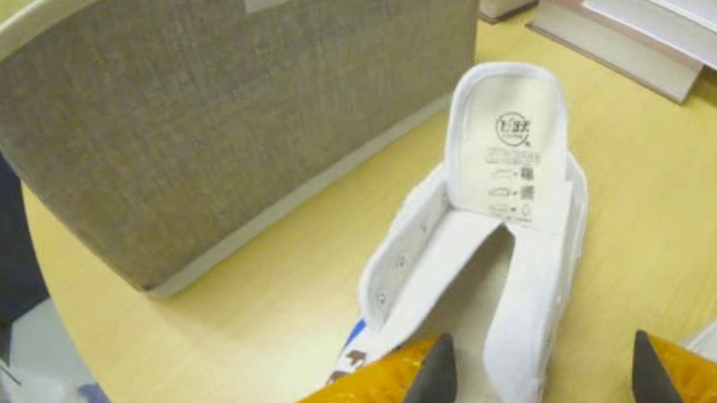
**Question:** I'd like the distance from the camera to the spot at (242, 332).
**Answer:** 20.6 cm

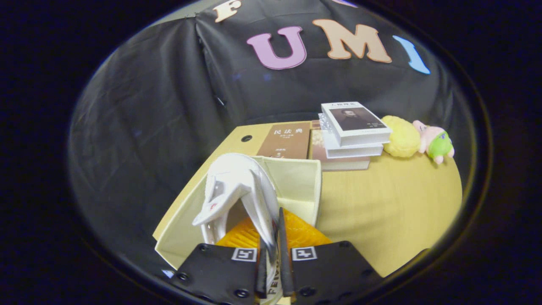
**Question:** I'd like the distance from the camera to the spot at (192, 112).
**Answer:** 72.8 cm

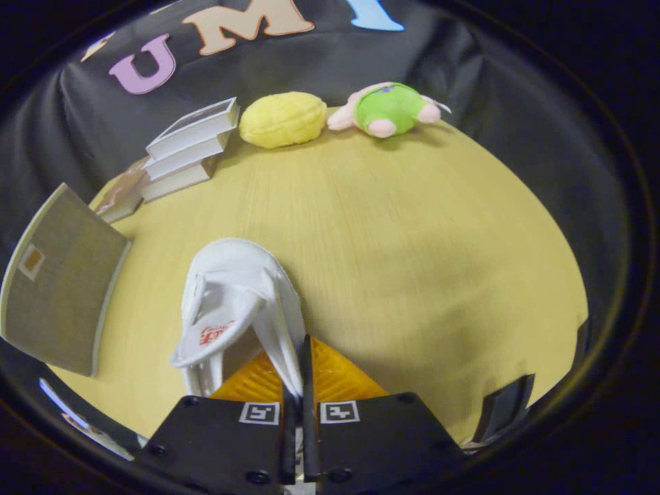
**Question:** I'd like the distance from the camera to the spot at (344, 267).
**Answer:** 20.5 cm

